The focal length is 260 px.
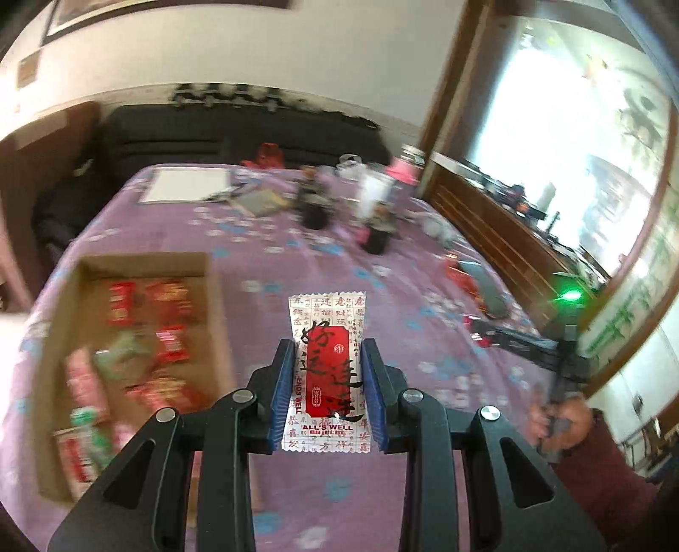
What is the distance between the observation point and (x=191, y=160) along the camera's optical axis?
119.0 cm

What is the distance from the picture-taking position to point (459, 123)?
4.082 ft

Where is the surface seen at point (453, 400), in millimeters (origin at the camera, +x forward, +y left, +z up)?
(279, -161, -154)

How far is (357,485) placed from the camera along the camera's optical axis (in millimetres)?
183

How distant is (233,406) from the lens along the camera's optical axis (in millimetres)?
70

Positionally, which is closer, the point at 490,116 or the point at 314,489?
the point at 314,489

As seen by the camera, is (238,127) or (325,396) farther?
(238,127)

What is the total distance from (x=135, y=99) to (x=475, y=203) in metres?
2.073

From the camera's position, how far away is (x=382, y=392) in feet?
0.265

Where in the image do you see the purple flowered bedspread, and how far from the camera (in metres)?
(339,263), 0.425 metres

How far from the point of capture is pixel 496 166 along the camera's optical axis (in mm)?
1296

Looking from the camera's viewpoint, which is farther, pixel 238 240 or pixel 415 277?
pixel 415 277

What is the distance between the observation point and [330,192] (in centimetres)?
52.2

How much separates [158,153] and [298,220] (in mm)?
1185

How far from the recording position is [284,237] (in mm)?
450

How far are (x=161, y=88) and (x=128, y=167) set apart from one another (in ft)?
1.786

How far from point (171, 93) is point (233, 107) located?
444 millimetres

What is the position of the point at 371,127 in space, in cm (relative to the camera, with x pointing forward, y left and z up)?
(152.4, -29.6, 101.1)
